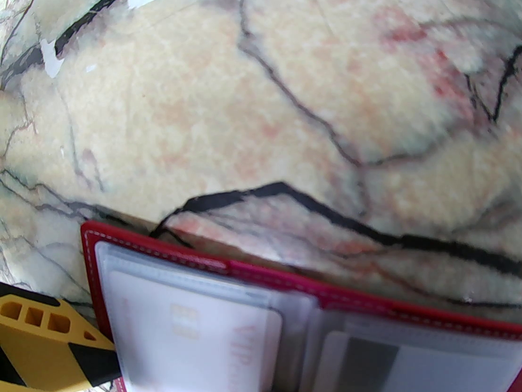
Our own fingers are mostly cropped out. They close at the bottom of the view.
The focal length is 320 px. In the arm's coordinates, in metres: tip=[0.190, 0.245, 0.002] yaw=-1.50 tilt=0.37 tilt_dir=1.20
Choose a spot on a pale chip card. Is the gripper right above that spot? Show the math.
Pale chip card: pixel (198, 348)
Where the gripper would land: (282, 377)
Offset right in the image: about -0.024 m
Offset up in the image: about 0.012 m
Image right, in the arm's axes = (cos(yaw), sin(yaw)) = (cos(-1.50), sin(-1.50)) = (0.071, -0.997)
Image up, in the arm's axes = (-sin(yaw), cos(yaw)) = (0.997, 0.071)
Move = offset right * image right + offset up * image up = -0.024 * (0.071, -0.997) + 0.012 * (0.997, 0.071) = (0.010, 0.025) m
Goal = tip + move = (0.190, 0.245) + (0.010, 0.025) = (0.200, 0.270) m
Distance to move = sqrt(0.010^2 + 0.025^2) = 0.027 m
Lined up (within 0.02 m)? 0.027 >= 0.02, so no
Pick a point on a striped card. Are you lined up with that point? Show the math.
Striped card: pixel (367, 372)
Where the gripper would land: (282, 377)
Offset right in the image: about 0.025 m
Offset up in the image: about 0.016 m
Image right, in the arm's axes = (cos(yaw), sin(yaw)) = (cos(-1.50), sin(-1.50)) = (0.071, -0.997)
Image up, in the arm's axes = (-sin(yaw), cos(yaw)) = (0.997, 0.071)
Move = offset right * image right + offset up * image up = 0.025 * (0.071, -0.997) + 0.016 * (0.997, 0.071) = (0.018, -0.024) m
Goal = tip + move = (0.190, 0.245) + (0.018, -0.024) = (0.208, 0.221) m
Distance to move = sqrt(0.018^2 + (-0.024)^2) = 0.030 m
Lined up (within 0.02 m)? 0.030 >= 0.02, so no
